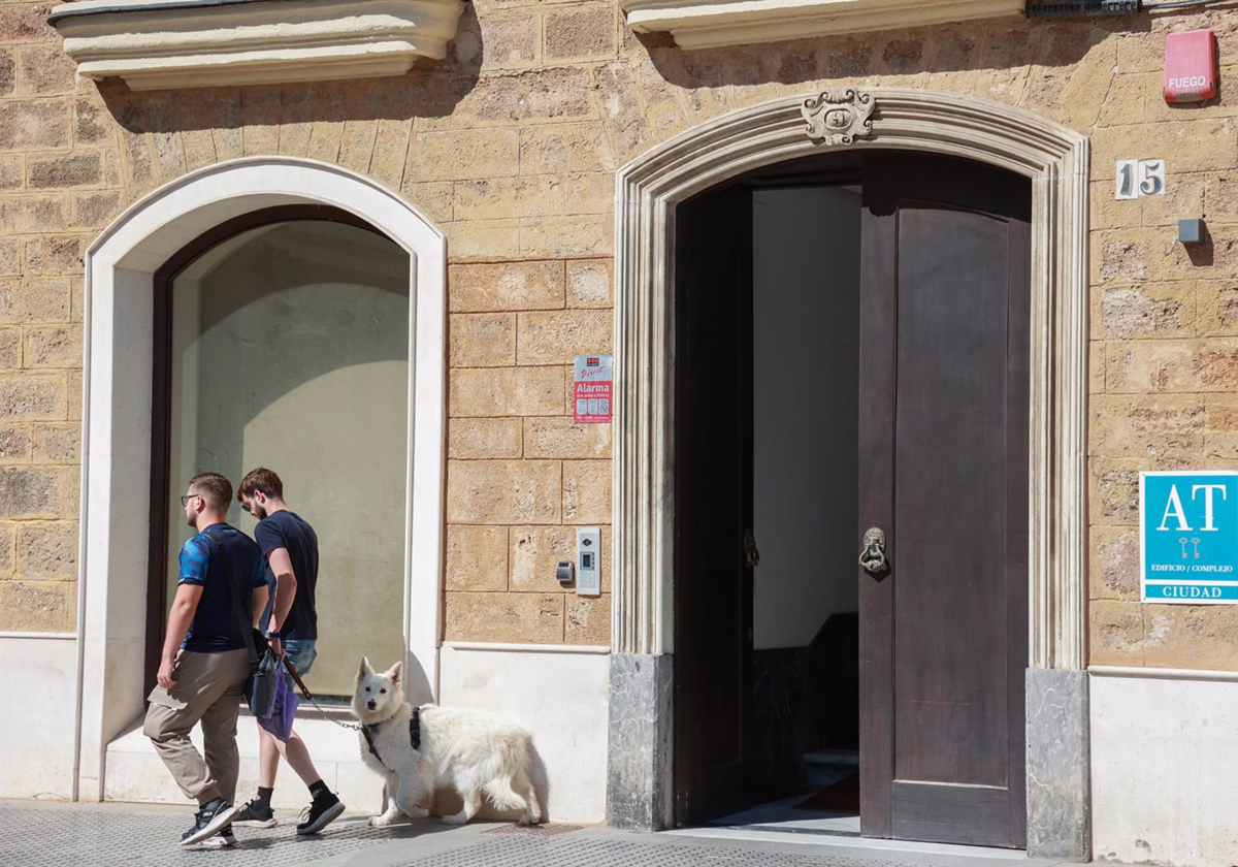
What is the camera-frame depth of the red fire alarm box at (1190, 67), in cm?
711.7
